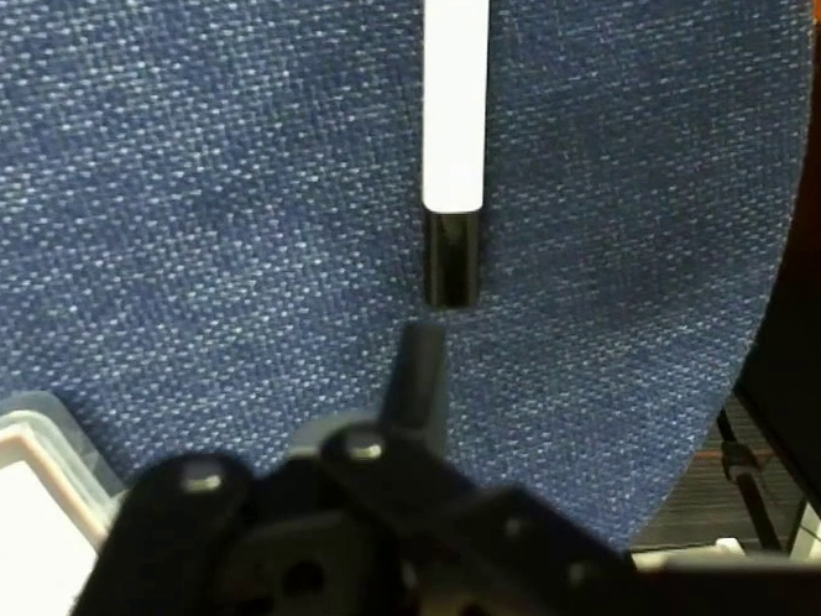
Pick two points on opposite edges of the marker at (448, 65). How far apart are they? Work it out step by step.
Physical size ≈ 1.9 cm
Endpoints: (423, 65), (489, 67)
Size in pixels = √((489 - 423)² + (67 - 65)²) = 66 px
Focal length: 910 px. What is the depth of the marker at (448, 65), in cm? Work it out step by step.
Distance from the camera = focal length × physical size / size in pixels = 910 × 1.9 / 66 = 26.2 cm
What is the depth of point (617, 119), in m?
0.289
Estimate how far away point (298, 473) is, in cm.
11.7
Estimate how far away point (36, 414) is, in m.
0.274
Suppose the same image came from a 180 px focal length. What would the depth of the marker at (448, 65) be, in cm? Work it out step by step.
Distance from the camera = focal length × physical size / size in pixels = 180 × 1.9 / 66 = 5.2 cm
